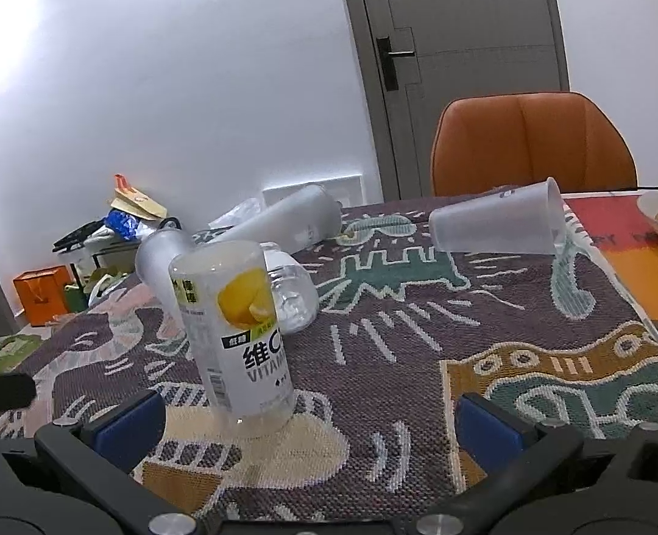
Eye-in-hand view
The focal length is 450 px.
1. Checking: how far is the spot at (150, 166) from the frosted cup @ (496, 225)?
About 195.4 cm, straight-line.
2. I want to know how far the woven cloth @ (417, 347) is from the camera.
Somewhere near 36.9 cm.
3. How much further from the lens than the spot at (586, 446) is the spot at (170, 428)?
Estimated 24.4 cm.
